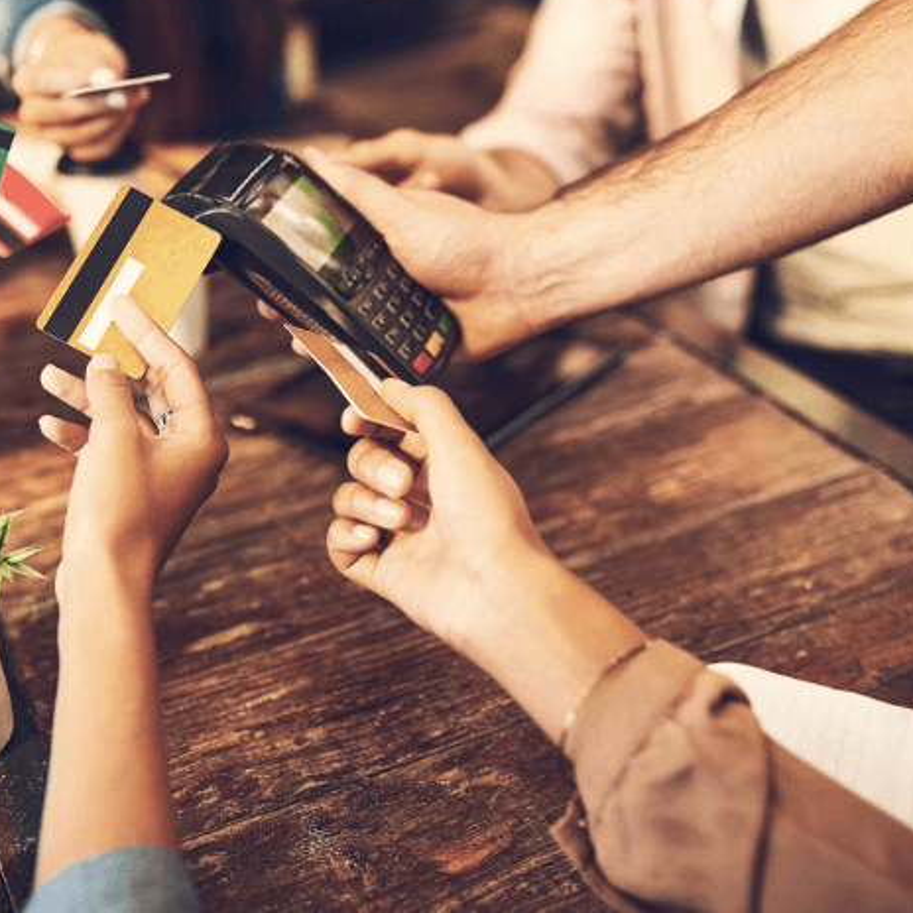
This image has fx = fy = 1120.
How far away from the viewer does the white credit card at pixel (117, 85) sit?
The white credit card at pixel (117, 85) lies at roughly 666mm from the camera.

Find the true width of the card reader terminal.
The estimated width of the card reader terminal is 68mm.

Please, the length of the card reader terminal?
End to end, the card reader terminal spans about 174mm.

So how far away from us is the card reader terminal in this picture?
The picture puts the card reader terminal at a depth of 614mm.

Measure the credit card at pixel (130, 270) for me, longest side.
Along its longest axis, the credit card at pixel (130, 270) measures 86mm.

